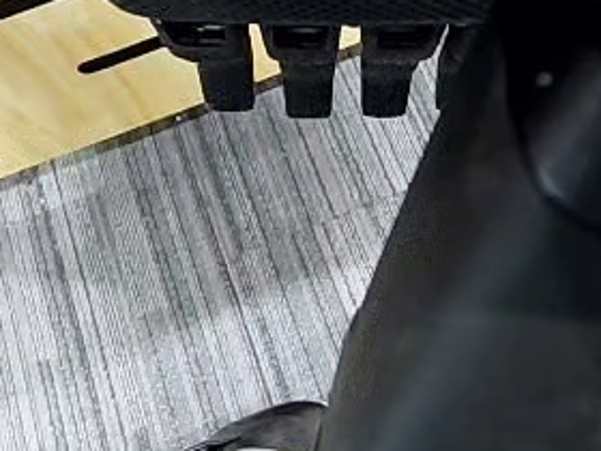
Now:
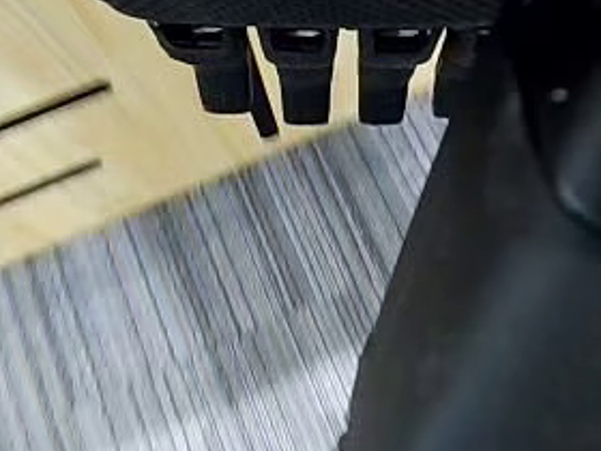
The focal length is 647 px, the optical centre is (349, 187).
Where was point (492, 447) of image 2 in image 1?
on the gripper
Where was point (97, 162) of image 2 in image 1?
out of view
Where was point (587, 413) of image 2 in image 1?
on the gripper
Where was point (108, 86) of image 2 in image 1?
out of view
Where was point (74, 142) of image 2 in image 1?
out of view
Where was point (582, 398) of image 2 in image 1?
on the gripper
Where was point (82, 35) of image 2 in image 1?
out of view
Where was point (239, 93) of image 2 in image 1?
on the gripper
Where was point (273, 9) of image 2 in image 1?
on the gripper
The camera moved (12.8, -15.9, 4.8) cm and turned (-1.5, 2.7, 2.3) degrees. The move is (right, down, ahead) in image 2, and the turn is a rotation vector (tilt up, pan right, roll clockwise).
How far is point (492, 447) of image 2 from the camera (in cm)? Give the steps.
Match in image 1: it moves with the camera, so can't triangulate
Depth by eye ≈ 6.6 cm
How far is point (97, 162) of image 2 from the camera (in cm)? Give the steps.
Match in image 1: out of view, so can't triangulate
Depth by eye ≈ 46.3 cm
